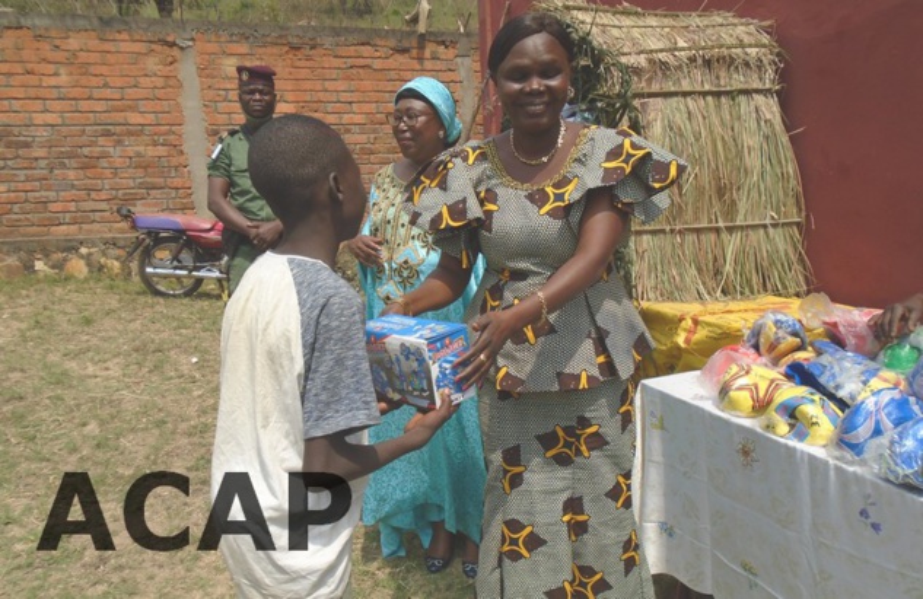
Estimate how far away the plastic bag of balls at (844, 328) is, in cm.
229.5
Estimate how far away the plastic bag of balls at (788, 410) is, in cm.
192.6
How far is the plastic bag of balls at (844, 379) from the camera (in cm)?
193.8
